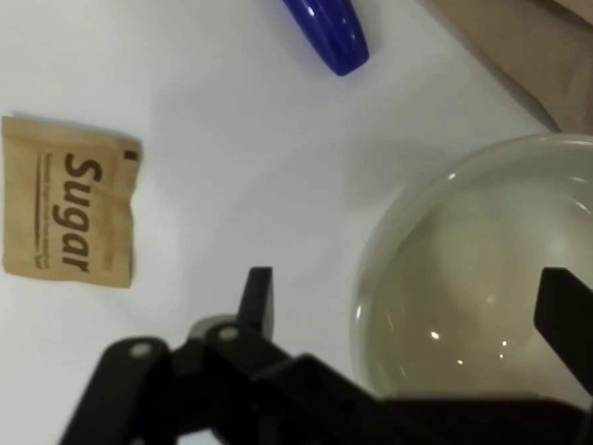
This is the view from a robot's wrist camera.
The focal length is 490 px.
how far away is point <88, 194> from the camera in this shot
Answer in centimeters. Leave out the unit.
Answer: 19.6
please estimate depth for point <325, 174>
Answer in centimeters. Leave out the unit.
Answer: 20.9
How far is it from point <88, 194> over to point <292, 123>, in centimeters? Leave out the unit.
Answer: 8.6
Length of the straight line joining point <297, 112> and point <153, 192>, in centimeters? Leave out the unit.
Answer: 6.7
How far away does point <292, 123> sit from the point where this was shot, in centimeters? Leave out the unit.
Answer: 20.2
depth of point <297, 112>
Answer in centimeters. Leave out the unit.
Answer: 20.1
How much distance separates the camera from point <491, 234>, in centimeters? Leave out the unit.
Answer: 22.1
